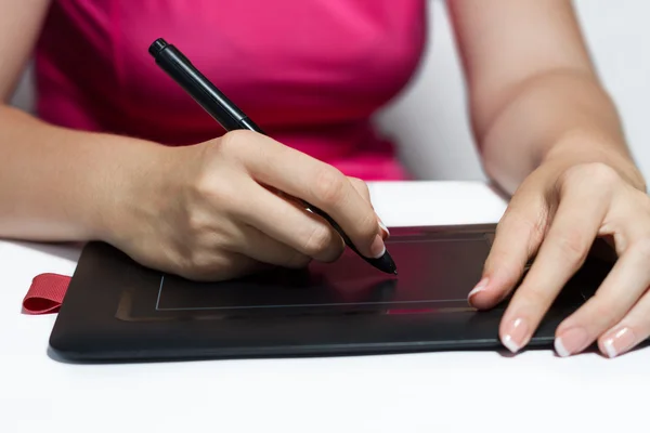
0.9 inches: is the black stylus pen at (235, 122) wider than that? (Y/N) N.
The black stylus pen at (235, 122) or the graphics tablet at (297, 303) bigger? The graphics tablet.
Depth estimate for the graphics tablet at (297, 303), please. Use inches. Approximately 22.9 inches.
